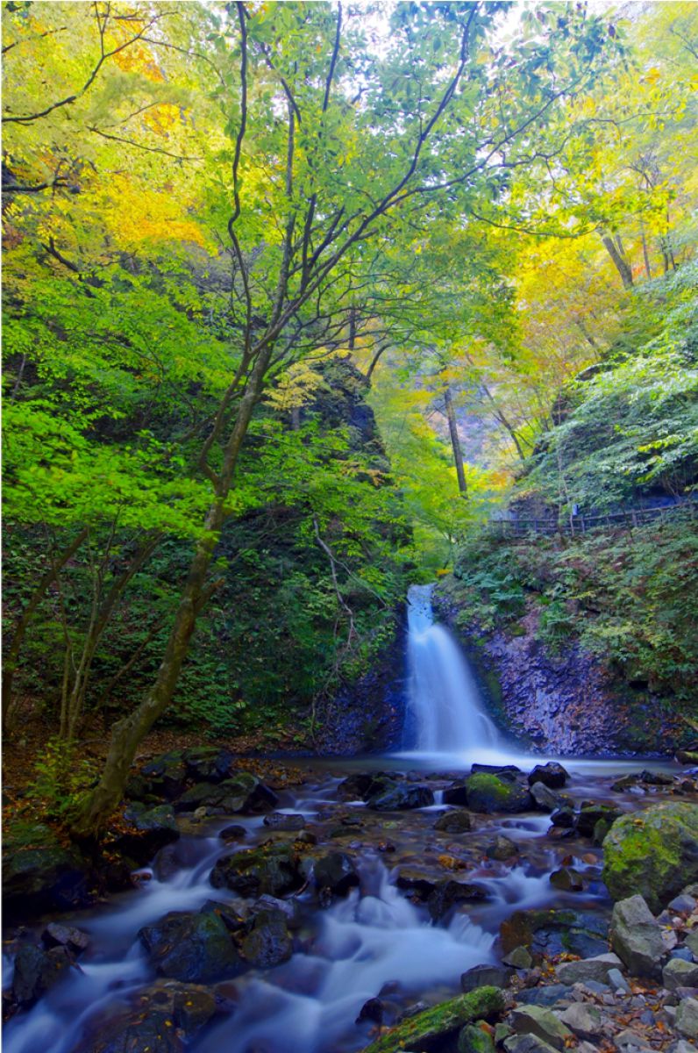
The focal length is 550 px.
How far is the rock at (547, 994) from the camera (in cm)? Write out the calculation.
Endpoints: (516, 1000), (573, 992)
Real size ≈ 33.5 cm
Apparent size = sqrt((573 - 516)^2 + (1000 - 992)^2) = 58 px
Depth = focal length * real size / apparent size = 550 * 33.5 / 58 = 317.7 cm
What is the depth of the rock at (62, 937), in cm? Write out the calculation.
Endpoints: (42, 931), (89, 945)
Real size ≈ 36.2 cm
Apparent size = sqrt((89 - 42)^2 + (945 - 931)^2) = 49 px
Depth = focal length * real size / apparent size = 550 * 36.2 / 49 = 406.3 cm
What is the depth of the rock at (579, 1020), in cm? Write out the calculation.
Endpoints: (561, 1018), (601, 1018)
Real size ≈ 20.8 cm
Apparent size = 601 - 561 = 40 px
Depth = focal length * real size / apparent size = 550 * 20.8 / 40 = 286.0 cm
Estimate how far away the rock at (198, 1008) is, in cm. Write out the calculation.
Endpoints: (194, 984), (194, 1038)
Real size ≈ 33.9 cm
Apparent size = 1038 - 984 = 54 px
Depth = focal length * real size / apparent size = 550 * 33.9 / 54 = 345.3 cm
